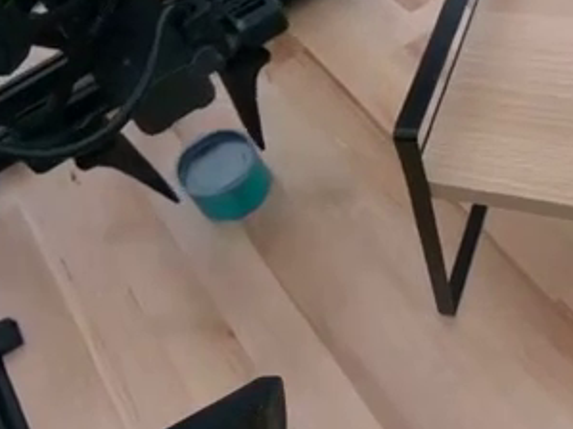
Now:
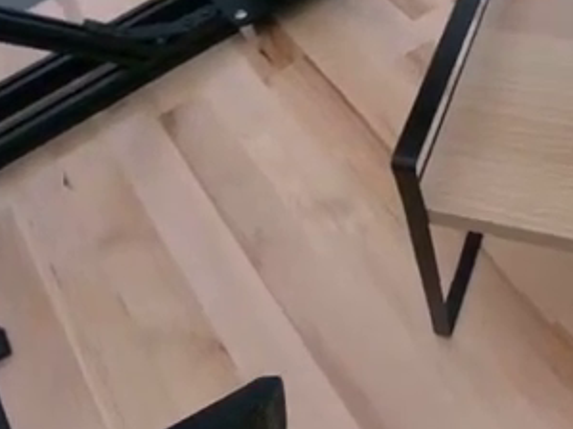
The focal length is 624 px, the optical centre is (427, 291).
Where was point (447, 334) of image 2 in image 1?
[451, 313]
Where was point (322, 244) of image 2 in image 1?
[327, 230]
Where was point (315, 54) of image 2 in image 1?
[315, 48]
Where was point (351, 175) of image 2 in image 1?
[353, 163]
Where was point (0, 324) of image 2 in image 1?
[12, 316]
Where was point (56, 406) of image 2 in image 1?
[69, 394]
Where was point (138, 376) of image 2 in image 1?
[149, 362]
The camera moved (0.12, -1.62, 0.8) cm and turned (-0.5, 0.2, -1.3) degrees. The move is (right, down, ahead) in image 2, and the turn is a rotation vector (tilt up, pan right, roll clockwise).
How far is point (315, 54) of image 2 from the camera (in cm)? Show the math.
Match in image 1: (315, 48)
Lens distortion: small
Without the rotation = (315, 48) rotated by (0.5, -0.2, 1.3) degrees = (318, 39)
Shift in y = 39 − 54 = -15 px
Pixels from centre = 39 − 291 = -252 px
Depth = (focal length × move down − pixels from centre × move ahead) / shift = (624 × (-1.62) − (-252) × 0.8) / (-15) = (-1010.88 − (-201.6)) / (-15) = -809.28 / (-15) = 54.0 cm
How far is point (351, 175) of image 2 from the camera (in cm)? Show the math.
Match in image 1: (353, 163)
Lens distortion: small
Without the rotation = (353, 163) rotated by (0.5, -0.2, 1.3) degrees = (354, 156)
Shift in y = 156 − 175 = -19 px
Pixels from centre = 156 − 291 = -135 px
Depth = (focal length × move down − pixels from centre × move ahead) / shift = (624 × (-1.62) − (-135) × 0.8) / (-19) = (-1010.88 − (-108)) / (-19) = -902.88 / (-19) = 47.5 cm
